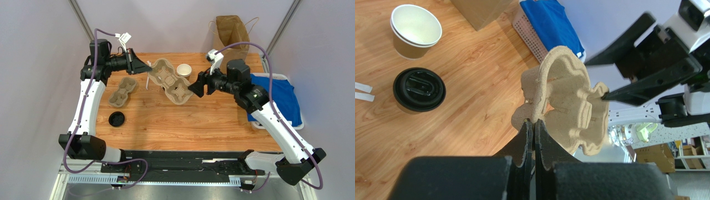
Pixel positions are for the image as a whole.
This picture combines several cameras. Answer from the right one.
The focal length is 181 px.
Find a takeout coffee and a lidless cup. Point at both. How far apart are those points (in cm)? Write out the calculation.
Takeout coffee: pixel (419, 89), depth: about 33.6 cm
Lidless cup: pixel (416, 30), depth: about 37.3 cm
Gap in the image plane: about 13.1 cm
Depth gap = 37.3 - 33.6 = 3.7 cm
Total distance = sqrt(gap in the image plane^2 + depth gap^2) = sqrt(13.1^2 + 3.7^2) = 13.6 cm
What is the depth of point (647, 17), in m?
0.264
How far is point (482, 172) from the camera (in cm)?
3.1
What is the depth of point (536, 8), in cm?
62.4
